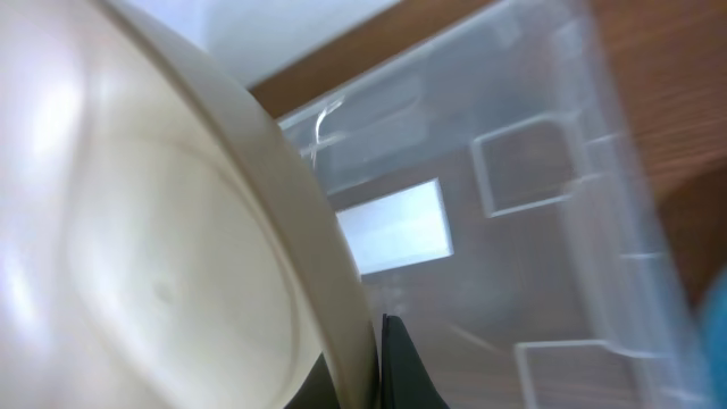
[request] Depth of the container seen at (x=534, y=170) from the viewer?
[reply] Somewhere near 29.6 centimeters.
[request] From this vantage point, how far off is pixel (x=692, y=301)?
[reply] I'd estimate 23.1 centimeters.
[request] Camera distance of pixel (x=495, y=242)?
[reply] Approximately 30.6 centimeters.
